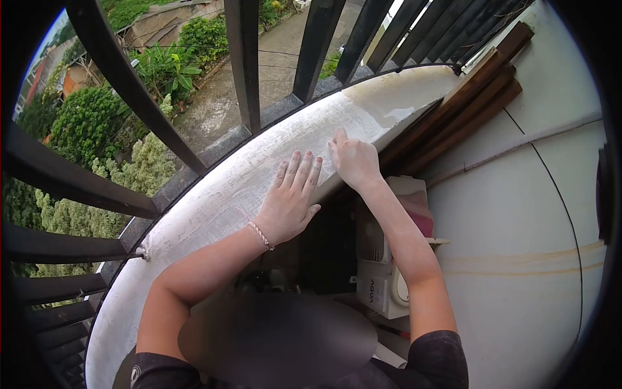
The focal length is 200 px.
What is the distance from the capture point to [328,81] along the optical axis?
0.371 m

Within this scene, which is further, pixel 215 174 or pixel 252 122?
pixel 215 174

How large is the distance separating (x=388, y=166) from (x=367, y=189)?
28.89 inches

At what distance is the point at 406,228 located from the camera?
315 millimetres

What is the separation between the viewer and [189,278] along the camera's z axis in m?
0.254

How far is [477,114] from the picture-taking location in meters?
0.613

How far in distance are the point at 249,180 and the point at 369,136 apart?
288 millimetres

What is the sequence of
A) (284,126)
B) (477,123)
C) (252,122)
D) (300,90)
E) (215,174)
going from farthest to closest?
(477,123) > (284,126) > (215,174) > (300,90) > (252,122)

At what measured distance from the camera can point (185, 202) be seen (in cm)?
34.6

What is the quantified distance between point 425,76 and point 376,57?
0.390 meters

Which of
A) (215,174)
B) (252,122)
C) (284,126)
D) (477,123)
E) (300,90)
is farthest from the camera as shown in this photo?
(477,123)

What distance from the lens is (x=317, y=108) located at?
1.455 ft

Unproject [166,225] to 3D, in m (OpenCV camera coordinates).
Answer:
(-0.288, 0.063, 0.327)

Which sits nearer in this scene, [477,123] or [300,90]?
[300,90]

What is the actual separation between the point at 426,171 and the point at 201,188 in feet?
3.422

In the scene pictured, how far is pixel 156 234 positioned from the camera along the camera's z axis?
31.8 cm

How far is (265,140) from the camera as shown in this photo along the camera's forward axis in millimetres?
401

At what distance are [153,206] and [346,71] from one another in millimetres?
436

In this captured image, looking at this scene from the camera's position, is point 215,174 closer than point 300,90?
No

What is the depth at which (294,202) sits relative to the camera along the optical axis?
344 mm

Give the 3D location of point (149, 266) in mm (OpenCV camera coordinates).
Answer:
(-331, 150, 298)

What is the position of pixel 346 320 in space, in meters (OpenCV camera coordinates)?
(0.311, 1.019, 1.347)

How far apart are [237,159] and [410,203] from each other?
0.782m
